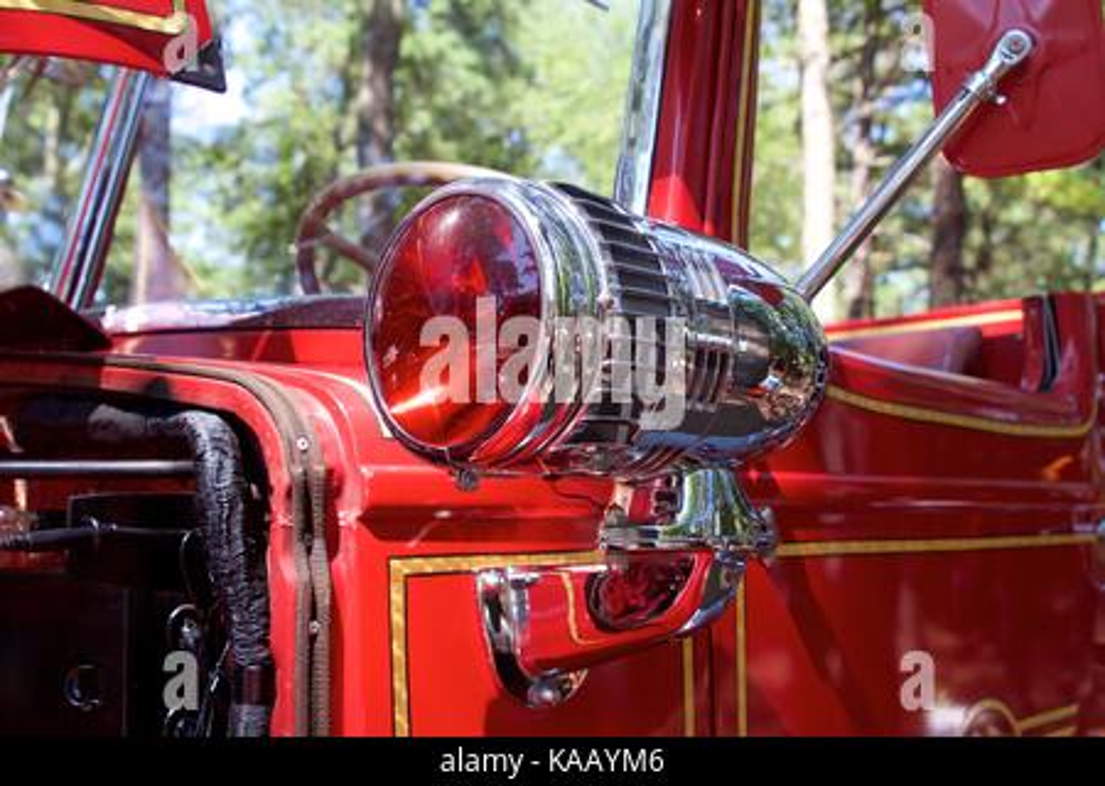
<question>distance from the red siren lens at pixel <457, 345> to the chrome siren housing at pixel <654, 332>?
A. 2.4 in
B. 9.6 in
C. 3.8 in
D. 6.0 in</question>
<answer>D. 6.0 in</answer>
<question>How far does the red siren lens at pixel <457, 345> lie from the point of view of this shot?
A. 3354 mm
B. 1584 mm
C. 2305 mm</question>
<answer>B. 1584 mm</answer>
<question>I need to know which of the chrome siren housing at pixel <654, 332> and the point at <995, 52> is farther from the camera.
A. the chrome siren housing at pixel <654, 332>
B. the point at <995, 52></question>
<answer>B. the point at <995, 52></answer>
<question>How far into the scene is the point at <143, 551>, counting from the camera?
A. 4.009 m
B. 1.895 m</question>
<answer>B. 1.895 m</answer>
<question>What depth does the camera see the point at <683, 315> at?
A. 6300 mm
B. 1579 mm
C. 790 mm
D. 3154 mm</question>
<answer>B. 1579 mm</answer>
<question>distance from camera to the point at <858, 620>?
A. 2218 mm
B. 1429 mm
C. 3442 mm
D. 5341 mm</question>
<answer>A. 2218 mm</answer>
